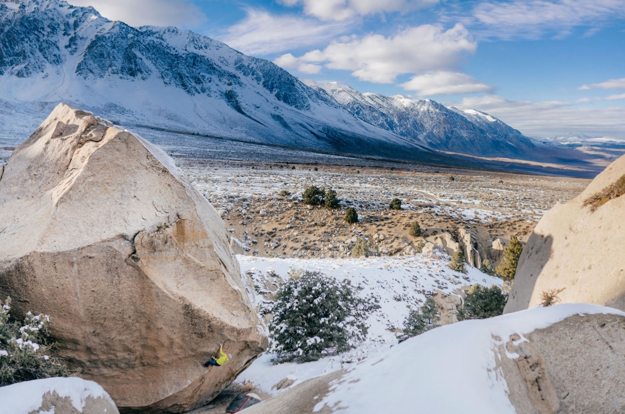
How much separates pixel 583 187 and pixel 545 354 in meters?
85.4

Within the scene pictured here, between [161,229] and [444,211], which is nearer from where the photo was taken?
[161,229]

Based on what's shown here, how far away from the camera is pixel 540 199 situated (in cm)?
5250

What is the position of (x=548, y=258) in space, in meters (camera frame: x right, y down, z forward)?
(7.05, 1.55, 10.56)

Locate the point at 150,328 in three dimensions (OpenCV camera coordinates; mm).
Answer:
(-3420, 2572, 7550)

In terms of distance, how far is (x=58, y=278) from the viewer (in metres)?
6.97

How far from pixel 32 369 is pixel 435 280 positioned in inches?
770

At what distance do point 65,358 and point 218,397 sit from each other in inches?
156

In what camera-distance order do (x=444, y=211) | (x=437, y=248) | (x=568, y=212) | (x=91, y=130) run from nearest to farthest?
(x=91, y=130) → (x=568, y=212) → (x=437, y=248) → (x=444, y=211)

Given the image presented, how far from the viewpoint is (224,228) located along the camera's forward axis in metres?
10.8

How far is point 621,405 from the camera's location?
5060 mm

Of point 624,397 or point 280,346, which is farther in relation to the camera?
point 280,346

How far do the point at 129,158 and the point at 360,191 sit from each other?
40352 mm

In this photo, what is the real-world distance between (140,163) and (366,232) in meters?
23.7

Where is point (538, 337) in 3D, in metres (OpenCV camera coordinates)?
(3.60, 2.09, 5.63)

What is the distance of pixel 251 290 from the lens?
37.1 ft

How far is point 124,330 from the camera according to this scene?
7.40 m

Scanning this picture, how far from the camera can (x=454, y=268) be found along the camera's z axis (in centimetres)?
2337

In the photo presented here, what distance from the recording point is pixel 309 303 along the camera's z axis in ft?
44.4

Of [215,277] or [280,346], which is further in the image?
[280,346]

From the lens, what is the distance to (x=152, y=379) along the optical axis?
310 inches

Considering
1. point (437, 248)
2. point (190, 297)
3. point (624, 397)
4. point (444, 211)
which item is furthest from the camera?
point (444, 211)

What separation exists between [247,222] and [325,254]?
25.8 ft
